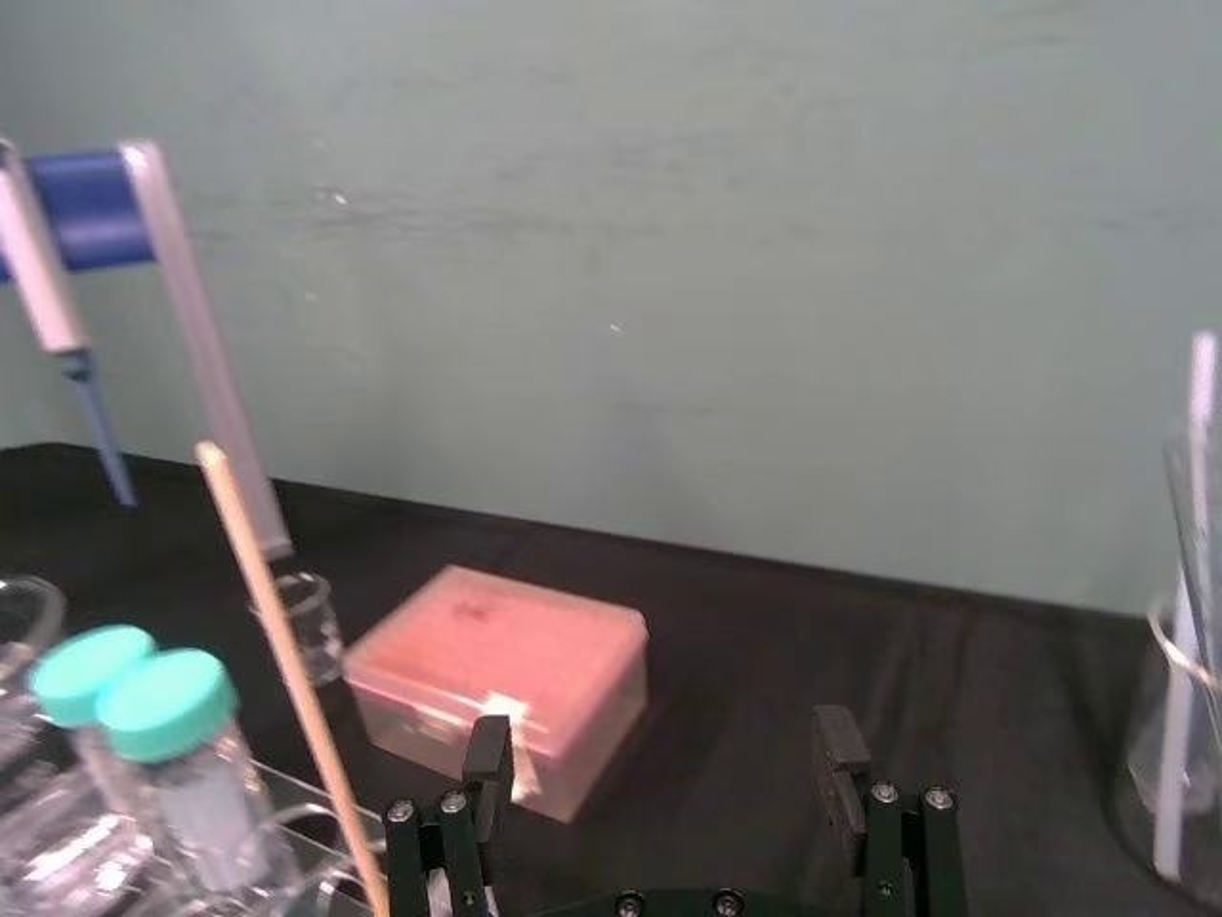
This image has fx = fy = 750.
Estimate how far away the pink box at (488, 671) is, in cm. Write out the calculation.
Actual size: about 12.9 cm
Edges: (378, 626), (629, 729)
Apparent size = sqrt((629 - 378)^2 + (729 - 626)^2) = 271 px
Distance = focal length * actual size / apparent size = 750 * 12.9 / 271 = 35.7 cm
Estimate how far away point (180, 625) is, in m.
0.471
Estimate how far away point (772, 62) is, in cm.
59.9
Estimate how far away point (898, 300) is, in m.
0.638
